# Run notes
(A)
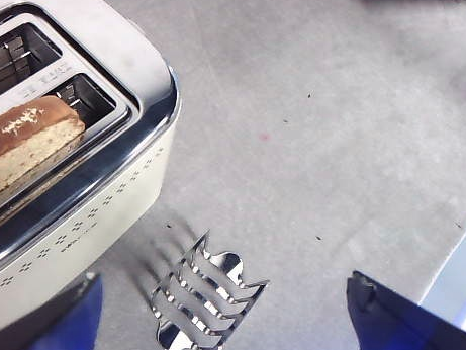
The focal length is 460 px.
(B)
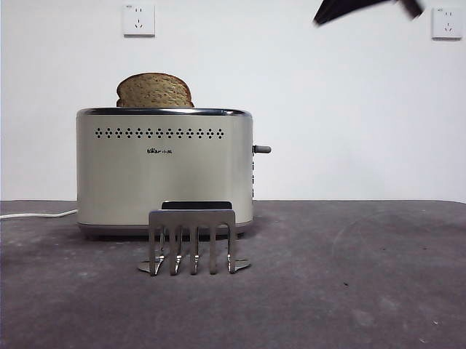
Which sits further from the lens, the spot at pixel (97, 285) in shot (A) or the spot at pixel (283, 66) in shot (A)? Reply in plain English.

The spot at pixel (283, 66) in shot (A) is further.

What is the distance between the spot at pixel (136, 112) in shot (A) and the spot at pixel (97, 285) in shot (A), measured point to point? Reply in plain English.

My estimate is 8.8 inches.

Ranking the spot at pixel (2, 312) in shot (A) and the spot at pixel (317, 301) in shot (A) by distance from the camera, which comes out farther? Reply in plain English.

The spot at pixel (317, 301) in shot (A) is more distant.

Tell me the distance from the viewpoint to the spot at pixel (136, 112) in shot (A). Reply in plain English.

Approximately 12.5 inches.

